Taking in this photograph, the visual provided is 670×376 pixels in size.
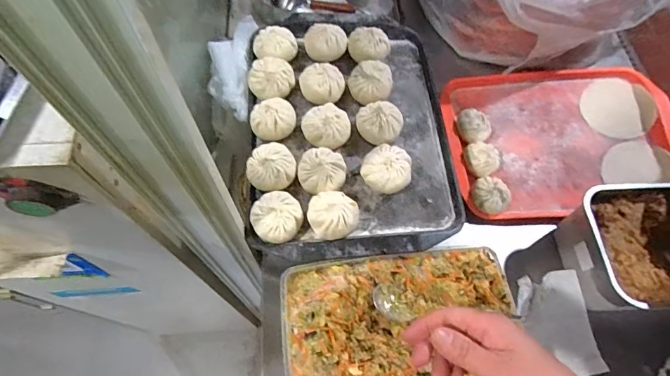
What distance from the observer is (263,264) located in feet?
2.123

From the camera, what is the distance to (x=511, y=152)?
74.4 cm

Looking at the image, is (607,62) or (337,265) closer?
(337,265)

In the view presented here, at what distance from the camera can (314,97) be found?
60.7 centimetres

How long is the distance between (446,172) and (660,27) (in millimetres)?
1869

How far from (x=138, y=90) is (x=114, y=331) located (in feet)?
4.558

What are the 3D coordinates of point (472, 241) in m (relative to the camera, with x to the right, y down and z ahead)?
(0.266, 0.104, 0.778)

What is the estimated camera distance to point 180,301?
1.415m

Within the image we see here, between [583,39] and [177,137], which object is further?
[583,39]

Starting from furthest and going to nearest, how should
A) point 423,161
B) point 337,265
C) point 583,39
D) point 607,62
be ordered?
point 607,62, point 583,39, point 423,161, point 337,265

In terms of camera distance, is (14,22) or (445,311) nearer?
(14,22)

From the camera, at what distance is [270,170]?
54.3 centimetres

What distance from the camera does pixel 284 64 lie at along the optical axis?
23.97 inches

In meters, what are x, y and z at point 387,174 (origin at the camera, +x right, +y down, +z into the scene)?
(0.070, -0.018, 0.536)

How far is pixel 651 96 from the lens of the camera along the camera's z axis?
74.0cm

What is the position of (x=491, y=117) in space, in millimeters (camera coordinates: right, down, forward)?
(302, -136, 775)

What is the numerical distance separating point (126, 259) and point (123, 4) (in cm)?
134.2

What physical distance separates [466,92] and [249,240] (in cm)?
52.9

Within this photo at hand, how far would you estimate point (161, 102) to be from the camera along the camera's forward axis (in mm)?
282

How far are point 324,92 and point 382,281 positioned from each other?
0.287m

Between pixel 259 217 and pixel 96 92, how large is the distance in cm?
28.4

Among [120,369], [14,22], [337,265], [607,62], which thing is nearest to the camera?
[14,22]

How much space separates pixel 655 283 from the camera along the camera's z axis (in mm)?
549
